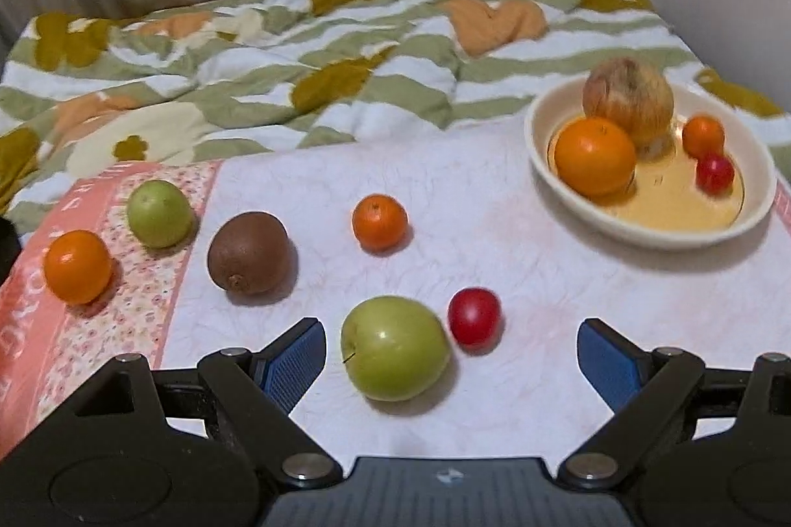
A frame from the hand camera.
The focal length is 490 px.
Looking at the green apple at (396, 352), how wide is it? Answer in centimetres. Just about 5.2 centimetres.
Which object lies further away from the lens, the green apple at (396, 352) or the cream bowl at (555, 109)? It would be the cream bowl.
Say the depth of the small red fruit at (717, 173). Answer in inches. 12.6 inches or so.
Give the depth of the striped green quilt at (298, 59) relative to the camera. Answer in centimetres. 90.9 centimetres from the camera.
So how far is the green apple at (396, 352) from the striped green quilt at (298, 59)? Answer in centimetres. Just about 83.1 centimetres.
